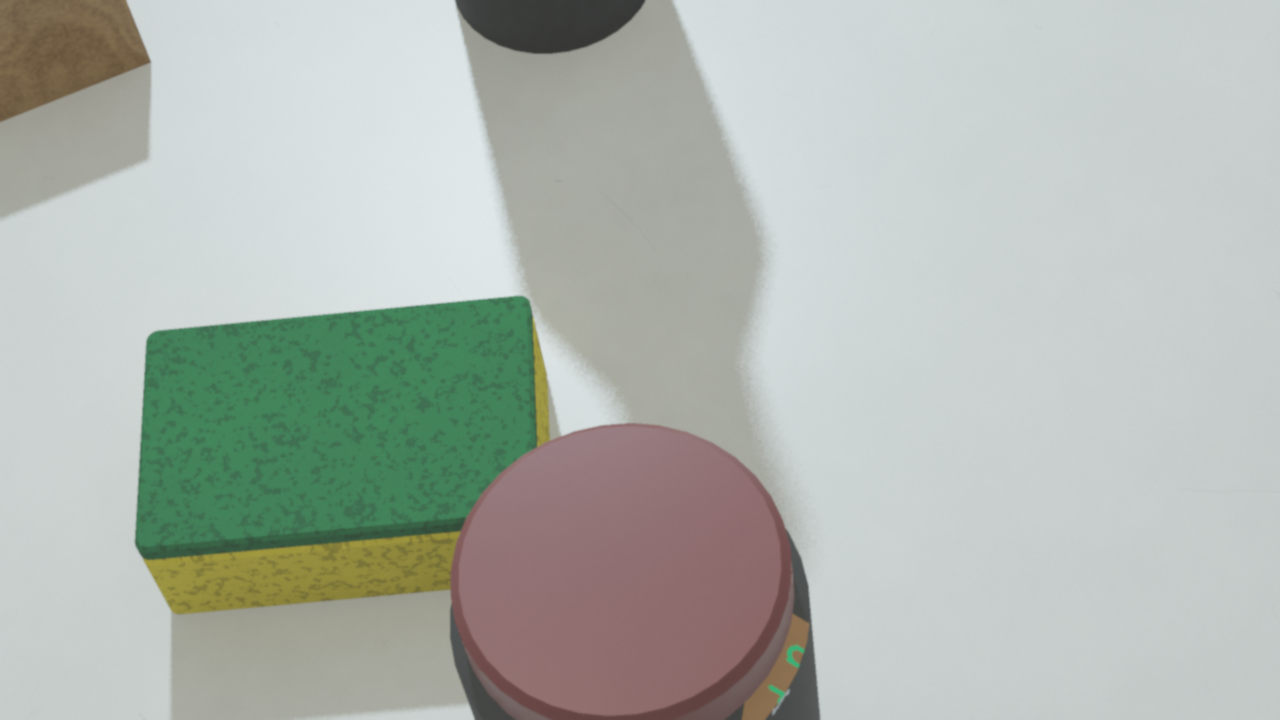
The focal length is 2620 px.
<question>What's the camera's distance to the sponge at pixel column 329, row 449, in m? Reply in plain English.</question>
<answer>0.645 meters.</answer>
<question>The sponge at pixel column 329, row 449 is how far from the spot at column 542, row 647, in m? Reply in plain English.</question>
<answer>Around 0.147 meters.</answer>
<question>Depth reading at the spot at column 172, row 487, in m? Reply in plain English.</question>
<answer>0.644 meters, roughly.</answer>
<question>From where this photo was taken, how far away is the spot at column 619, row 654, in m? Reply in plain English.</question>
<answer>The spot at column 619, row 654 sits about 0.511 meters away.</answer>
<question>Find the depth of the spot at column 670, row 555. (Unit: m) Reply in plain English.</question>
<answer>Around 0.522 meters.</answer>
